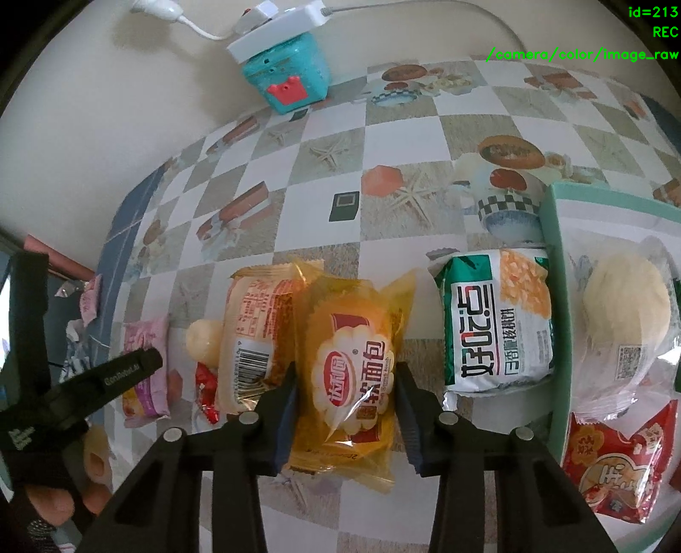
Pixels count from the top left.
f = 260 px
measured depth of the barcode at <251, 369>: 12.4 cm
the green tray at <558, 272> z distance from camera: 9.2 cm
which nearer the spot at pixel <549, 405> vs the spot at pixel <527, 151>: the spot at pixel <549, 405>
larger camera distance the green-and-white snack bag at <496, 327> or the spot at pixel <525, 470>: the green-and-white snack bag at <496, 327>
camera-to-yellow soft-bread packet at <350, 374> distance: 9.8 cm
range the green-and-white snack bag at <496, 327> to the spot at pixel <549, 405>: 6.0 cm
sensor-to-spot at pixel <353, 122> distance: 20.6 cm
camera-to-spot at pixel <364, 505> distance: 11.5 cm
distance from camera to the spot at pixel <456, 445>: 6.0 cm
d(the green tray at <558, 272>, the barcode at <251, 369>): 15.9 cm
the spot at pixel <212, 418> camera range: 16.1 cm
